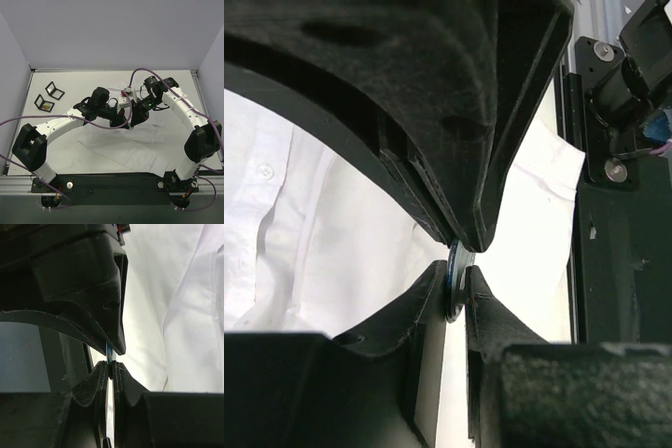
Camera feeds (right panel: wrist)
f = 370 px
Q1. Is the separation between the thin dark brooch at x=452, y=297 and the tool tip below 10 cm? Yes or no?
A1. yes

